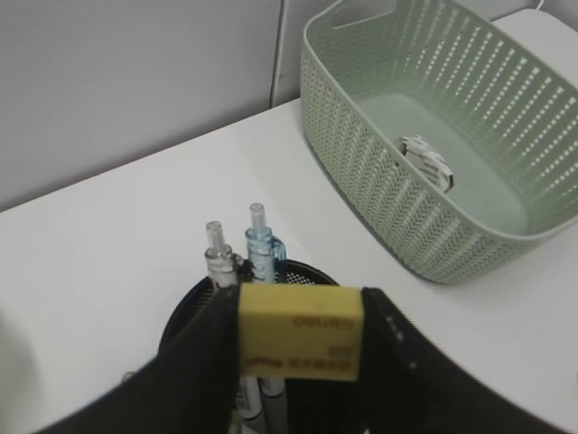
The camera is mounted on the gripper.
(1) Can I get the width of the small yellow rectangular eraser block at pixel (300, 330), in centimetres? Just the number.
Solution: 2.9
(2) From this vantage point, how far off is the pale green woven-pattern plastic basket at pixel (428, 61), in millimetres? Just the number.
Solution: 378
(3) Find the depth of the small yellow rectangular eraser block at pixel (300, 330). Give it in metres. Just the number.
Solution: 0.105
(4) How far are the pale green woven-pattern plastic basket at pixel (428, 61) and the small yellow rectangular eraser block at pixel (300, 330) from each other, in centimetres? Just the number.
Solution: 33.1
